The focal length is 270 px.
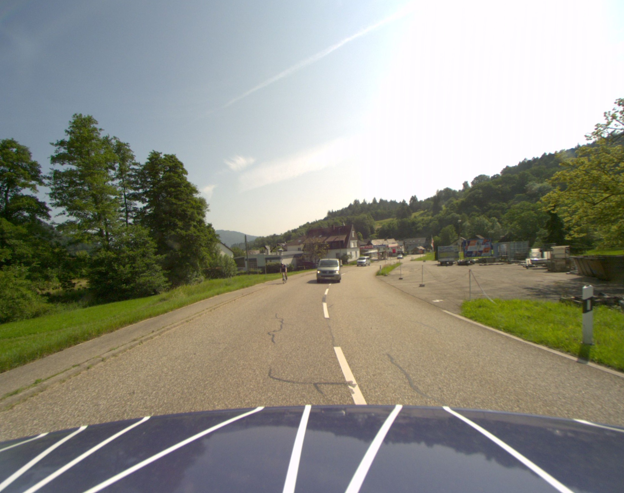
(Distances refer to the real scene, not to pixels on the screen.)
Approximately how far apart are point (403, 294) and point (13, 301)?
96.1 ft

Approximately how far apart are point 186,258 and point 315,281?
25.7 meters

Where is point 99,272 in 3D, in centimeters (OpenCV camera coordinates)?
(-2624, 327, 3263)

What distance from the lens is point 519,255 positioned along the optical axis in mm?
38555

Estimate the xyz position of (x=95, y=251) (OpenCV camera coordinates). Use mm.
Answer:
(-25548, 656, 31435)

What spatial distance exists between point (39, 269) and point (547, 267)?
50.9 meters

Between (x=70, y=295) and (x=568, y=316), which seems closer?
(x=568, y=316)

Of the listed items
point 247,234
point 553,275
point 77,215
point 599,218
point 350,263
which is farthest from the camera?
point 247,234

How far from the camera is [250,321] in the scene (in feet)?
26.0

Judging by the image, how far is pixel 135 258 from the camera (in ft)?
107

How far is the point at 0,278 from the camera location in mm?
19089

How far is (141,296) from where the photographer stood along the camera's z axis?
33.7m

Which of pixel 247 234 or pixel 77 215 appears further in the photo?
pixel 247 234

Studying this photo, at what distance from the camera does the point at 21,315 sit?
67.3ft

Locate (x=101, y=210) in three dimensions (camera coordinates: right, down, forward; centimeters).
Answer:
(-2267, -375, 2908)

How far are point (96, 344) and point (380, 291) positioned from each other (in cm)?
1305

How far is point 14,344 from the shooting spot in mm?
13258

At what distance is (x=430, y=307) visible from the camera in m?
10.2

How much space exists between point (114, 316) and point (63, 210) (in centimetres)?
2354

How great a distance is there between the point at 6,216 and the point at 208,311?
3196cm

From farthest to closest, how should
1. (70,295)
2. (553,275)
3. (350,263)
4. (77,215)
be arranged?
1. (350,263)
2. (70,295)
3. (77,215)
4. (553,275)

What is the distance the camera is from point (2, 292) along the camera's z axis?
2055cm

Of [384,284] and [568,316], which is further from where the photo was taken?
[384,284]
